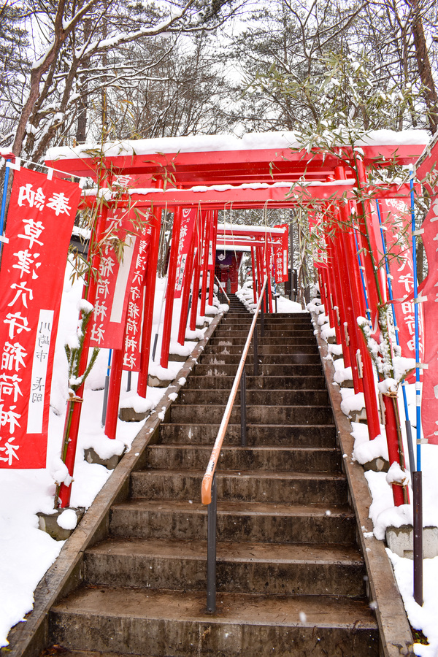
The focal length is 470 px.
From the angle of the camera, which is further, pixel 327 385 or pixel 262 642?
pixel 327 385

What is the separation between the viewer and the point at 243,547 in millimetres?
3936

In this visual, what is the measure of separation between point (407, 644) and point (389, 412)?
4.98 feet

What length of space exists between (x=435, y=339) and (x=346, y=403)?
2.39 metres

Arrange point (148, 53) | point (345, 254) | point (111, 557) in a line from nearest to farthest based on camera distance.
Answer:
point (111, 557), point (345, 254), point (148, 53)

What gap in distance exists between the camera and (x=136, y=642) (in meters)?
3.20

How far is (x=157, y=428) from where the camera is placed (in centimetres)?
559

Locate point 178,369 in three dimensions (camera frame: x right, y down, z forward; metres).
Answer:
(-0.63, 0.63, 7.21)

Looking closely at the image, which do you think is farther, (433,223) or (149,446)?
(149,446)

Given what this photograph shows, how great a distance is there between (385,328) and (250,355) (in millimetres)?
4349

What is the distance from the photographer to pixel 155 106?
1228cm

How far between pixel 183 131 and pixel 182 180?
7.78 meters

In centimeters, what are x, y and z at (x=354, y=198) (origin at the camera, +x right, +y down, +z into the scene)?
(103, -98, 354)

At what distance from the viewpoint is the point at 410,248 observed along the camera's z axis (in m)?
3.77

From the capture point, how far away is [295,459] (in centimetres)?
490

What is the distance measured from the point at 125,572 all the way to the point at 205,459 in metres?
1.56

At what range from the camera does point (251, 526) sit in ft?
13.4

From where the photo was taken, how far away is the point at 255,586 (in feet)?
11.8

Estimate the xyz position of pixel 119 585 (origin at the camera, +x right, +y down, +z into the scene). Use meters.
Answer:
(-0.79, 2.05, 3.72)

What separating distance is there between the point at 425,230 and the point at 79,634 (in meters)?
3.67

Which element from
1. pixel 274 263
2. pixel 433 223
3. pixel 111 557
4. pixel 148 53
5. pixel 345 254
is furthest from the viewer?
pixel 274 263

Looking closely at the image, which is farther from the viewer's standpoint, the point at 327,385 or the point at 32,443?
the point at 327,385

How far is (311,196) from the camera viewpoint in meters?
4.16
